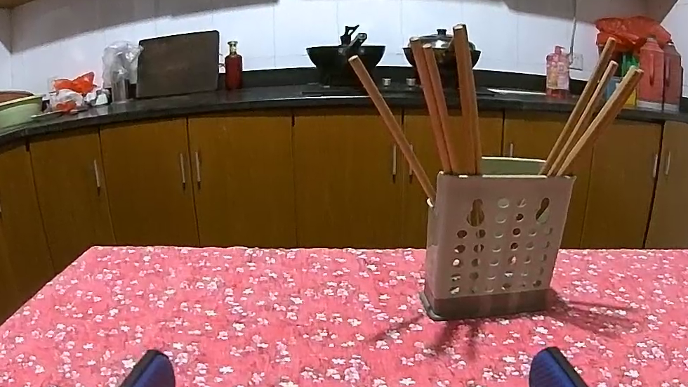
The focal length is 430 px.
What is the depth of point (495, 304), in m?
0.406
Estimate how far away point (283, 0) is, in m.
1.786
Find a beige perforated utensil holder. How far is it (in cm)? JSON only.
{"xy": [493, 237], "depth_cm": 37.7}
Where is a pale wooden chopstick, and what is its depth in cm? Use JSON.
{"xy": [634, 76], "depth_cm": 29.4}
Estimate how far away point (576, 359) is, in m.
0.334
